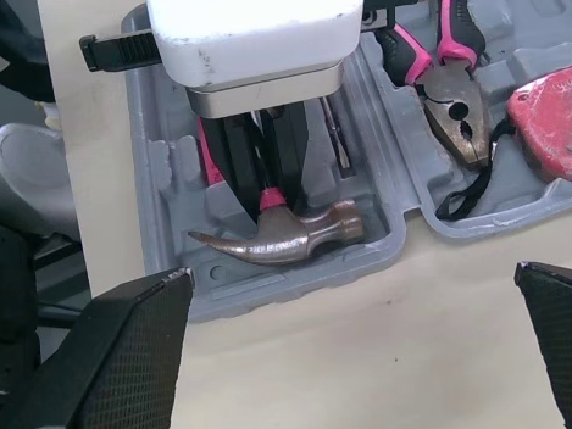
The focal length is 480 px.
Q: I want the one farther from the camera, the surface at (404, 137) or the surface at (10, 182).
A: the surface at (10, 182)
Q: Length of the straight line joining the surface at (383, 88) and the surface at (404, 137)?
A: 0.030 m
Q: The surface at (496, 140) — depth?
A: 0.221 m
